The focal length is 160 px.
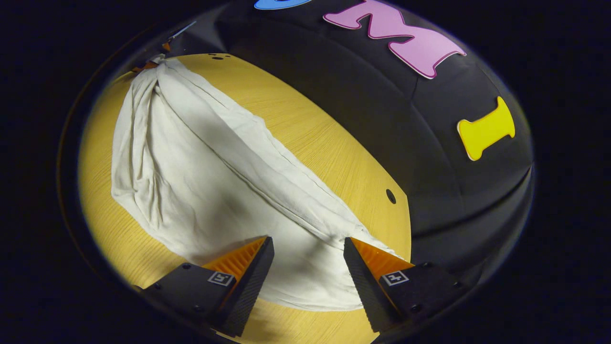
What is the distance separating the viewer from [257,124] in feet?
0.794

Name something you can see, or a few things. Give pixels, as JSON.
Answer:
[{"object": "white trousers", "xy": [200, 177]}, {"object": "desk", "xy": [334, 157]}]

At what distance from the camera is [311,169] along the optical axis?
0.278 metres

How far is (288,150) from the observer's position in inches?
10.27

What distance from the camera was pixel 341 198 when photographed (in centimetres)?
28.3
